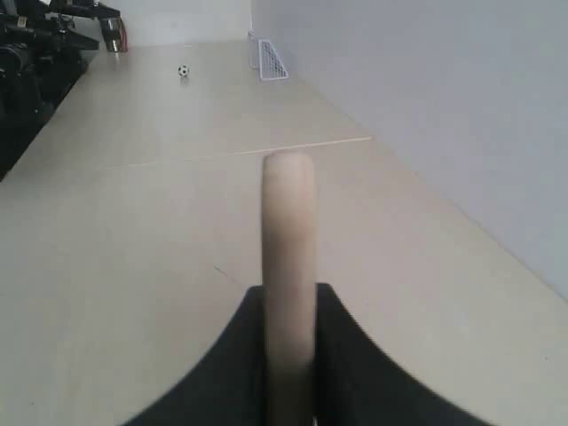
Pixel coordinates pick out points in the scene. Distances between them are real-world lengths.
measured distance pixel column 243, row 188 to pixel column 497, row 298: 15.8 inches
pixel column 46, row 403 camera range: 14.9 inches
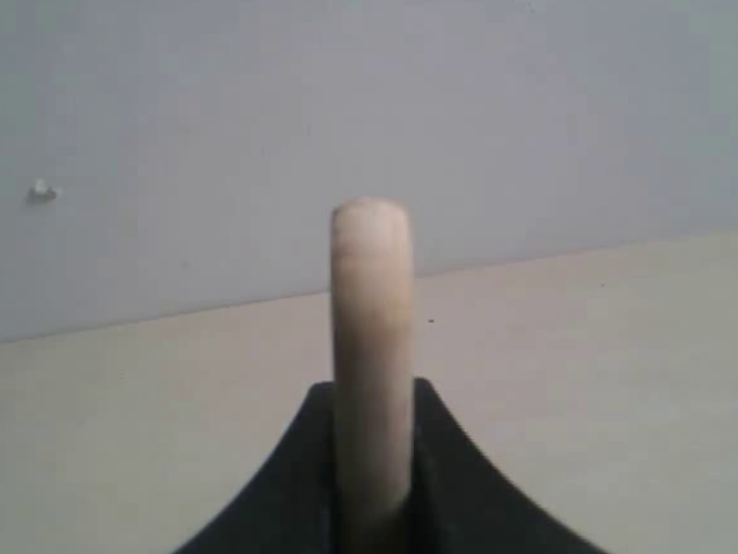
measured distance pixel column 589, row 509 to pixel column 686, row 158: 10.1 inches
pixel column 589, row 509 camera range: 11.1 inches
